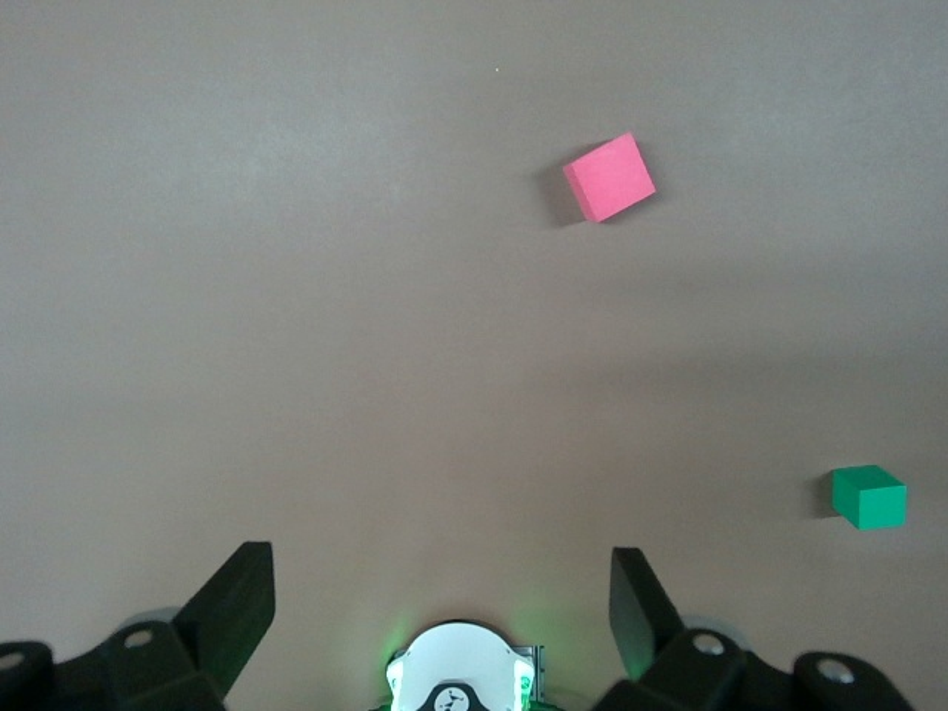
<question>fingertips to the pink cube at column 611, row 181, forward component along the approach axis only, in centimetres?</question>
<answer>Roughly 37.5 cm.</answer>
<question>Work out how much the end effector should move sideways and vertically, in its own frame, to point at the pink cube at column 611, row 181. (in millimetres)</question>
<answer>Shift 130 mm to the right and 194 mm up.</answer>
